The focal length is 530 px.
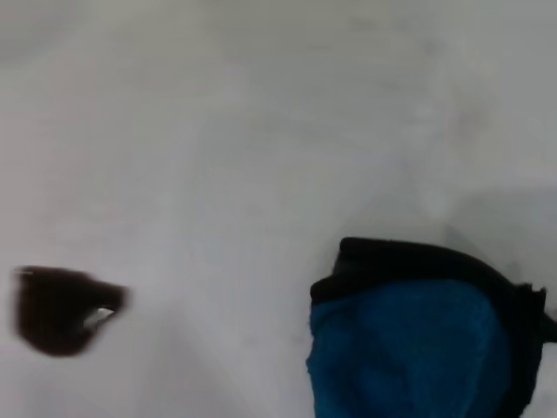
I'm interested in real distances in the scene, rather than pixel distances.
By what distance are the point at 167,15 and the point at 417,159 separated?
132mm

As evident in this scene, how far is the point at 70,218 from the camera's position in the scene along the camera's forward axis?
0.231m

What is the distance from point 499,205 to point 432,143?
0.039m

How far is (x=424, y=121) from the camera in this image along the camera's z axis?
0.234 meters

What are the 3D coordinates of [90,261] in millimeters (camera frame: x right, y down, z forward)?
(-83, 22, 227)

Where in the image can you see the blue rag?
[419,349]

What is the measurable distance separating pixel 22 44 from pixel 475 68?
20.7cm

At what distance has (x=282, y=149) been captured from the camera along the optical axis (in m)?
0.234

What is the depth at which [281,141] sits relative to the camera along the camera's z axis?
235 mm

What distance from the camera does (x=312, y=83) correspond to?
0.239 m

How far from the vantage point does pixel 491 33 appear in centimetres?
24.0

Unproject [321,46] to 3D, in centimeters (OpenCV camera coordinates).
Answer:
(1.7, -7.5, 24.2)

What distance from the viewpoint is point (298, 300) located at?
0.222 metres

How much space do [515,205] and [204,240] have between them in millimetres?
134

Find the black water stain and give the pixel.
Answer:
(56, 310)

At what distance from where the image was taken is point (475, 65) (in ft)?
0.780
